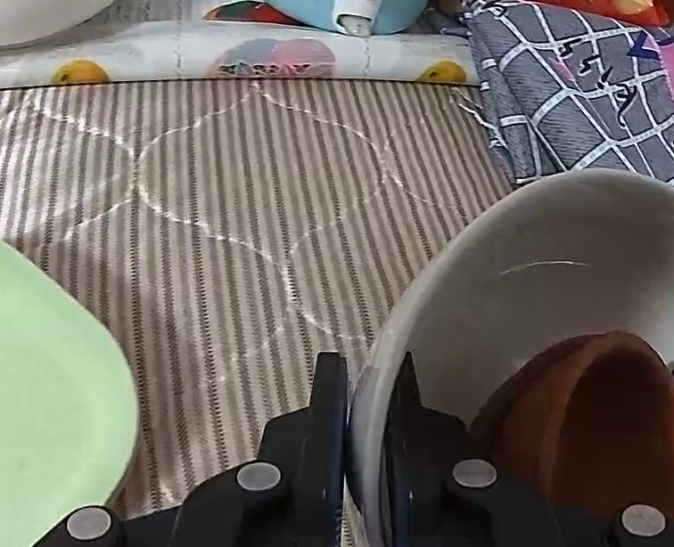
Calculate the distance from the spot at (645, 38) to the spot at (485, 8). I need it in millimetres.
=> 149 millimetres
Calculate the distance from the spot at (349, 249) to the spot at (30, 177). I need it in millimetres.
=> 181 millimetres
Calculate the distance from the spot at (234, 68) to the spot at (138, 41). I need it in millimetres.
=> 63 millimetres
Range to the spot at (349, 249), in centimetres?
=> 29.2 centimetres
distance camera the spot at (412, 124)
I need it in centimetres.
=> 35.2 centimetres
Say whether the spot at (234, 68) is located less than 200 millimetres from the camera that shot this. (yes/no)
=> no
